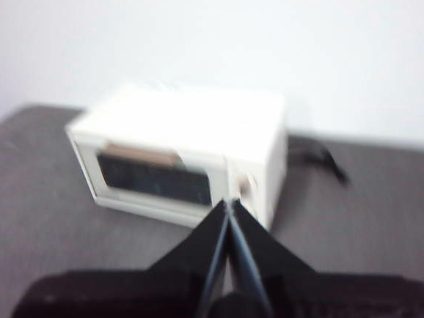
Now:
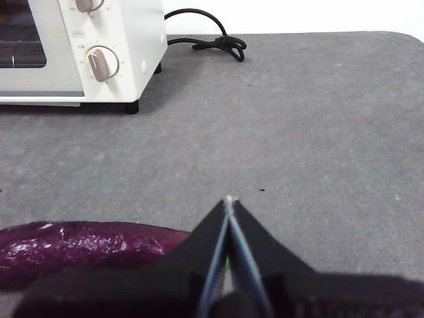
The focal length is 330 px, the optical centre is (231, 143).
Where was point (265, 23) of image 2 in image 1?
[370, 131]
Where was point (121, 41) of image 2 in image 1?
[261, 206]
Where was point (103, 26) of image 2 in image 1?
[252, 198]
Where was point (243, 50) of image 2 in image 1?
[347, 163]
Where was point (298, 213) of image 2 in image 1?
out of view
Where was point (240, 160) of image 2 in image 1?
hidden
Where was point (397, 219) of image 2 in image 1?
out of view
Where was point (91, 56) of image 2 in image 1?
hidden
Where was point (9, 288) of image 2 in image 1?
out of view
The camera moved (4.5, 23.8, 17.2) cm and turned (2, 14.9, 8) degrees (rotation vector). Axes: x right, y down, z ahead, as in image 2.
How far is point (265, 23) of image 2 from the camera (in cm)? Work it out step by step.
Same point in image 1: (370, 131)
Lens distortion: small
Without the rotation = (370, 131) rotated by (-2, -14.9, -8) degrees = (275, 131)
Disparity in y = 131 - 23 = 108 px
Pixels from centre = 131 - 143 = -12 px
Depth = (focal length · move down - pixels from centre · move ahead) / disparity = (330 · 23.8 - (-12) · 17.2) / 108 = (7854 - (-206.4)) / 108 = 8060.4 / 108 = 74.6 cm
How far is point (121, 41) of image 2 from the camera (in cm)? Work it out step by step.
Same point in image 1: (261, 206)
Lens distortion: small
Without the rotation = (261, 206) rotated by (-2, -14.9, -8) degrees = (184, 220)
Disparity in y = 220 - 41 = 179 px
Pixels from centre = 220 - 143 = 77 px
Depth = (focal length · move down - pixels from centre · move ahead) / disparity = (330 · 23.8 - 77 · 17.2) / 179 = (7854 - 1324.4) / 179 = 6529.6 / 179 = 36.5 cm
